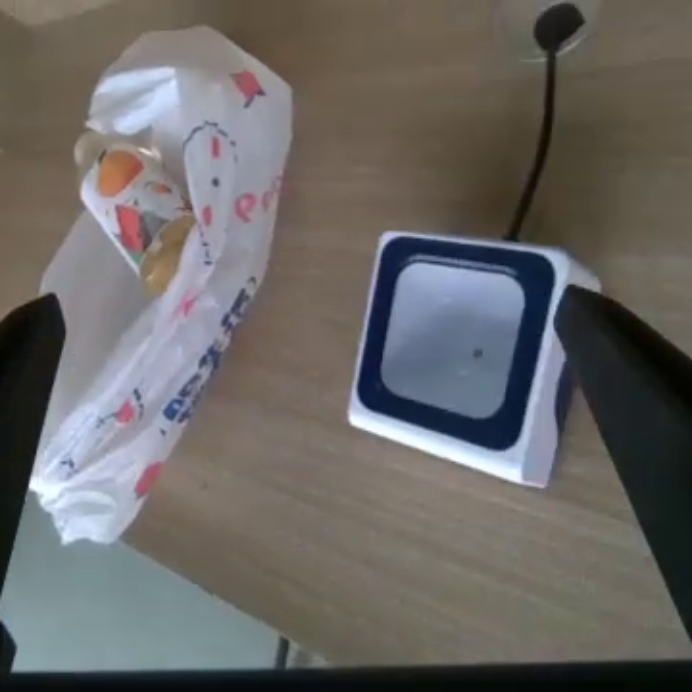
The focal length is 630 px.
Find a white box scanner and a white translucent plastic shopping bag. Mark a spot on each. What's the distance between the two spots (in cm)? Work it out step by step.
White box scanner: pixel (462, 377), depth ≈ 27.8 cm
White translucent plastic shopping bag: pixel (189, 95), depth ≈ 34.6 cm
Gap across the image ≈ 19.9 cm
Depth gap = 34.6 - 27.8 = 6.8 cm
Total distance = sqrt(gap across the image^2 + depth gap^2) = sqrt(19.9^2 + 6.8^2) = 21.0 cm
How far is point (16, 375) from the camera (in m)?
0.10
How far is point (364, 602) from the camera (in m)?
0.35
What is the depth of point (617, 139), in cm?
31.0
